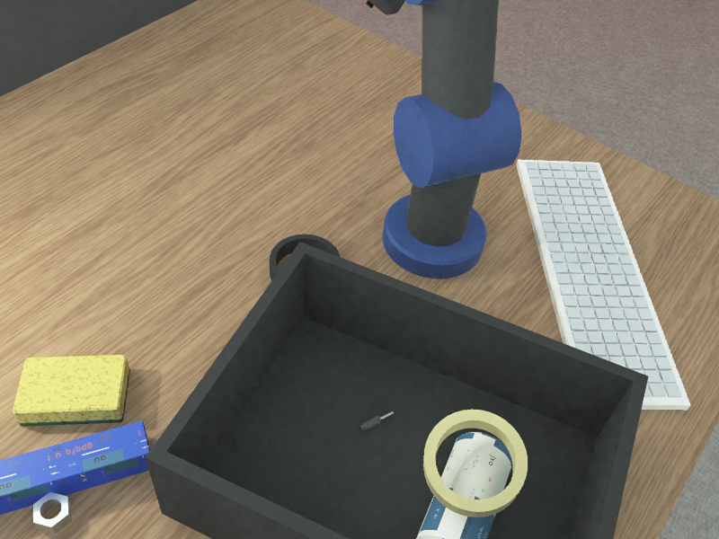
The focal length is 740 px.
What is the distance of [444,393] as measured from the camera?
86.4cm

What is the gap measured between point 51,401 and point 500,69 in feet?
7.279

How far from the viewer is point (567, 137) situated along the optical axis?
1.210 meters

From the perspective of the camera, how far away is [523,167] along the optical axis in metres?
1.129

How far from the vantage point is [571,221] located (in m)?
1.053

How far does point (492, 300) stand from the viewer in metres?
0.967

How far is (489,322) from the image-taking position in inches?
31.07

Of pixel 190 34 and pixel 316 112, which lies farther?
pixel 190 34

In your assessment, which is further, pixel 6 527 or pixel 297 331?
pixel 297 331

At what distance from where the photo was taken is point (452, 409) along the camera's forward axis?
0.850 m

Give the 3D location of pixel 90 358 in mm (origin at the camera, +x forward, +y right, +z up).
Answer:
(827, -300, -100)

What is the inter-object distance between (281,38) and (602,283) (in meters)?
0.733

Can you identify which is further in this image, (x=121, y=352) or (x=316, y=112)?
(x=316, y=112)

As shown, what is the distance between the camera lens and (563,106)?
2536 mm

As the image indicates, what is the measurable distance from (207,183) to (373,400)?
1.396ft

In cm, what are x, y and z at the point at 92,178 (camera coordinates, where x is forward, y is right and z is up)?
(106.2, -38.4, 13.1)

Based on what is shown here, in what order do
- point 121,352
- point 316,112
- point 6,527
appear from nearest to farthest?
point 6,527 → point 121,352 → point 316,112

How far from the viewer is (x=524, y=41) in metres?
2.795

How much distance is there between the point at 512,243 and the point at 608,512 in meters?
0.458

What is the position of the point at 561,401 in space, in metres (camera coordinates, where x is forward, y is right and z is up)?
(0.822, 0.224, -0.146)

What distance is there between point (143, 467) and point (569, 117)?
6.866 feet

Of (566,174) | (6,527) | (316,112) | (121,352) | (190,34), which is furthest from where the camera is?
(190,34)

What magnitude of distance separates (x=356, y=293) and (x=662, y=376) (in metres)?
0.382
